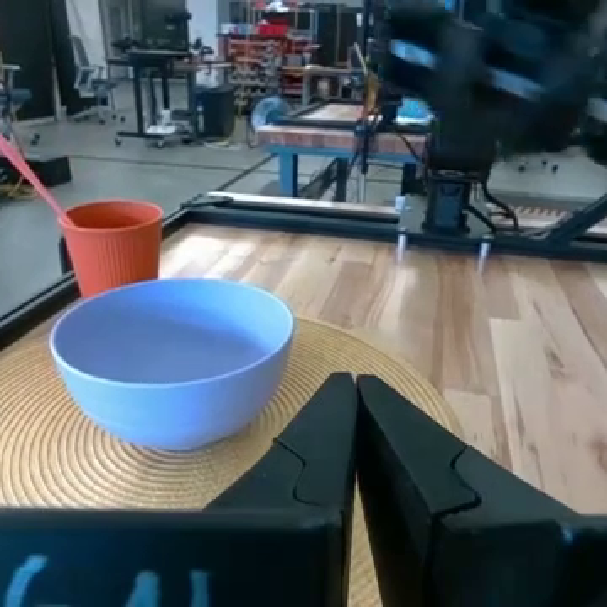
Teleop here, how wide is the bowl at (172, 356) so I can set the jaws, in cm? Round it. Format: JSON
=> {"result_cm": 13}
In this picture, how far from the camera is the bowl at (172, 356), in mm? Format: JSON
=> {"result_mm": 402}
